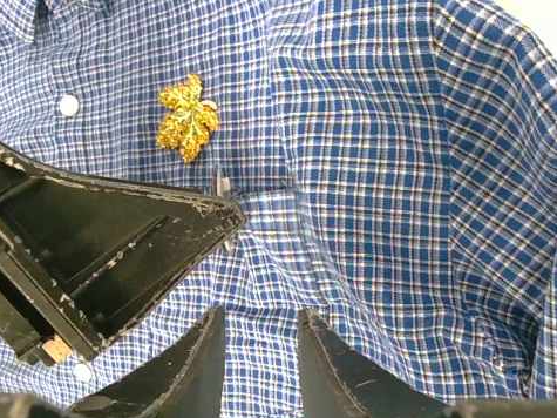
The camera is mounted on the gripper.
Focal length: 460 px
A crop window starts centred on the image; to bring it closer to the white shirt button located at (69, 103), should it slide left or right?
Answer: Left.
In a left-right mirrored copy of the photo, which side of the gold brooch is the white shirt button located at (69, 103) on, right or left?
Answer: Right.
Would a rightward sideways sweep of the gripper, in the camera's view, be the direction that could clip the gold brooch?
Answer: No.
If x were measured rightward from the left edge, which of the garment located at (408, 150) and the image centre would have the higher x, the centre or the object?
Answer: The object.
